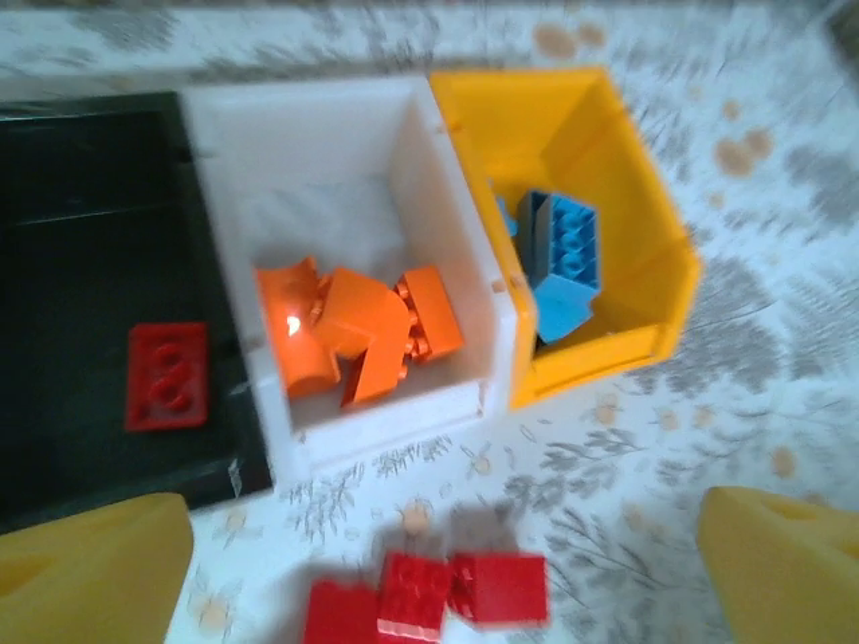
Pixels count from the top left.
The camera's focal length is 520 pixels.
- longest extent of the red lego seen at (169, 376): 5 cm
